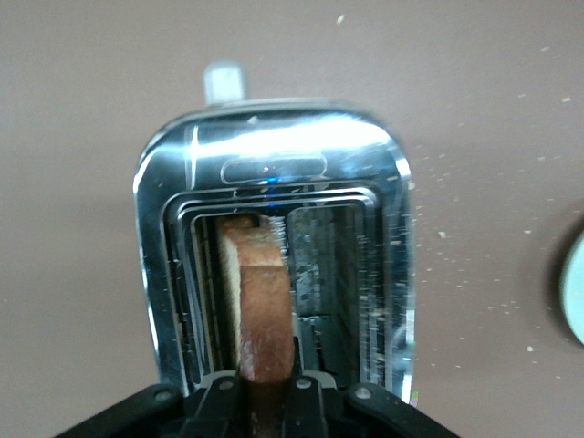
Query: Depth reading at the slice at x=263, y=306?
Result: 12.3 cm.
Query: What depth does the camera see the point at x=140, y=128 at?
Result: 34.6 cm.
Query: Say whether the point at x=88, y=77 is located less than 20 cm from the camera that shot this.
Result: No.
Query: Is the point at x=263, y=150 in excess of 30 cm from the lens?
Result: No.
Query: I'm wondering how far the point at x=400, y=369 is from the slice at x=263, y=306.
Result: 12.8 cm.
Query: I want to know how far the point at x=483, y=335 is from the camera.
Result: 41.3 cm.
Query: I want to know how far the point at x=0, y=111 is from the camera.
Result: 33.6 cm.
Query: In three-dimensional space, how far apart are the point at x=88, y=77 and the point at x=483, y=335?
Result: 50.5 cm.
